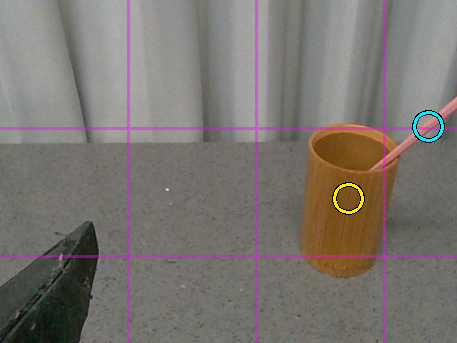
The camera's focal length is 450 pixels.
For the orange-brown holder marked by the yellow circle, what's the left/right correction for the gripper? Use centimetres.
9.0 cm right
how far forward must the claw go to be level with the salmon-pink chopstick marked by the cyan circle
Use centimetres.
23.5 cm
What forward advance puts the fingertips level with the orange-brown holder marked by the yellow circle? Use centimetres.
23.2 cm
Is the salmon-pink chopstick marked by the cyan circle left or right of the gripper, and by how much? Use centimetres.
14.5 cm right
